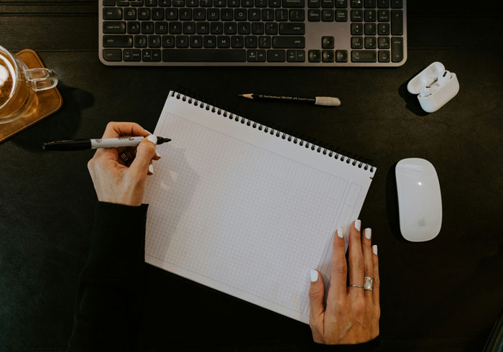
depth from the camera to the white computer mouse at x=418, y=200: 577 mm.
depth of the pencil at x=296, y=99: 590 mm.
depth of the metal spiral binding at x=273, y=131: 586 mm.
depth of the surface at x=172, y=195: 579 mm.
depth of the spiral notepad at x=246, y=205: 582 mm.
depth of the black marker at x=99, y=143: 523 mm.
